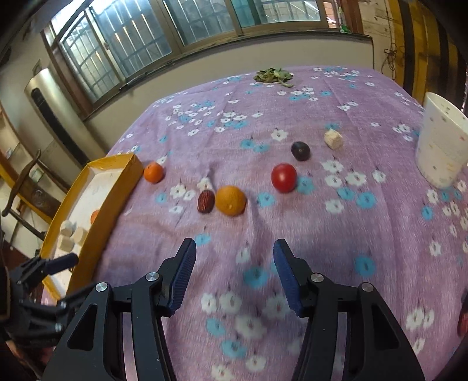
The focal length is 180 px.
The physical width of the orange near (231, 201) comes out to 3.2 cm.
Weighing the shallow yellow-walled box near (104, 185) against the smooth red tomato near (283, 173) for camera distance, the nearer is the smooth red tomato.
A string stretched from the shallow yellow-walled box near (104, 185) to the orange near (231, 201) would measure 33.6 cm.
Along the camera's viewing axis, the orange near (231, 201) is 18.2 cm out.
